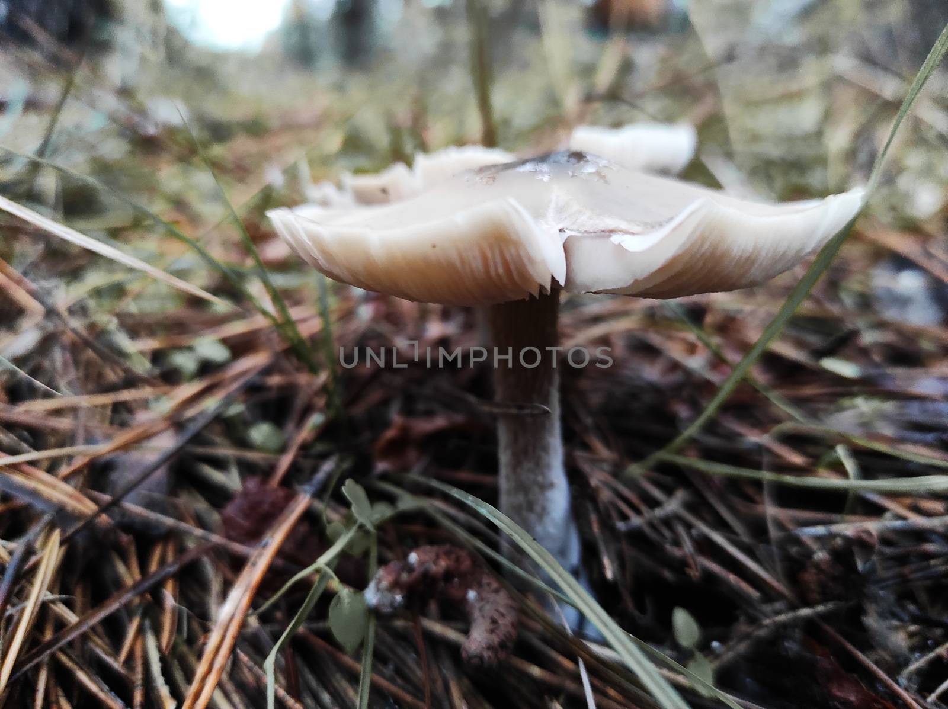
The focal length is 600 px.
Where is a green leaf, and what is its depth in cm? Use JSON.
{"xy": [348, 619], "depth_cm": 7.8}
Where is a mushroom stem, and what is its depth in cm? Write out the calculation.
Pixel: (532, 430)
Endpoints: (519, 301), (566, 568)
Span in pixels = √((566 − 519)² + (568 − 301)²) = 271 px
True span ≈ 4.4 cm
Depth = focal length × true span ÷ span in pixels = 600 × 4.4 ÷ 271 = 9.7 cm
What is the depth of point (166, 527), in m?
0.093
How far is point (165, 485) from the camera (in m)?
0.098
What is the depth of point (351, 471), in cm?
10.8
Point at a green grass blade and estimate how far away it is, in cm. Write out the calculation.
Pixel: (263, 273)
Endpoints: (179, 112), (314, 372)
Span in pixels = √((314 − 179)² + (372 − 112)²) = 293 px
True span ≈ 5.2 cm
Depth = focal length × true span ÷ span in pixels = 600 × 5.2 ÷ 293 = 10.6 cm
